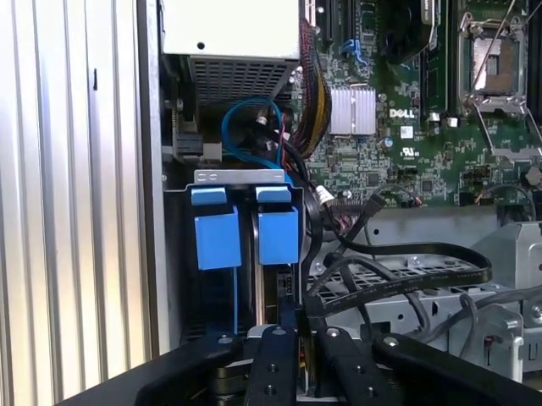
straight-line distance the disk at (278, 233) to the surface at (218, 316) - 143 millimetres
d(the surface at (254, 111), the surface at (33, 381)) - 303 millimetres
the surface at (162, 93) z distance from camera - 150 millimetres
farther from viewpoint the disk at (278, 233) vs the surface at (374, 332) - the surface at (374, 332)
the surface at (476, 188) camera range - 342 millimetres
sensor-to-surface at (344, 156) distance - 312 millimetres
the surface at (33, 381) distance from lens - 293 millimetres
